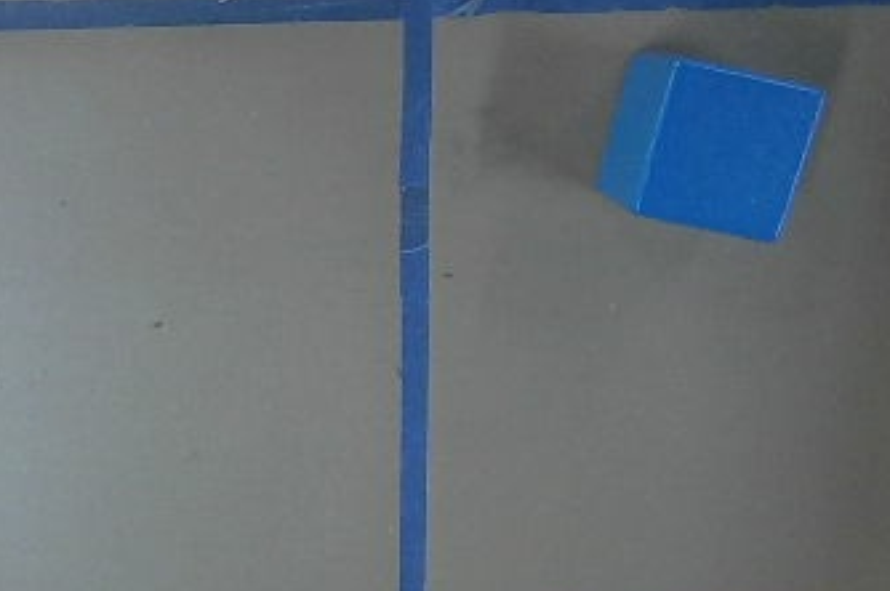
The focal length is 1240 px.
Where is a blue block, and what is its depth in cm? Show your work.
Position in the image: (712, 139)
Edge pixels: (614, 125), (803, 168)
Span in the image = sqrt((803 - 614)^2 + (168 - 125)^2) = 194 px
Real span: about 6.2 cm
Distance = focal length * real span / span in the image = 1240 * 6.2 / 194 = 39.6 cm
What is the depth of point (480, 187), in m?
0.437
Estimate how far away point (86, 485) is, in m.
0.468
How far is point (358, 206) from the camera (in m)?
0.438
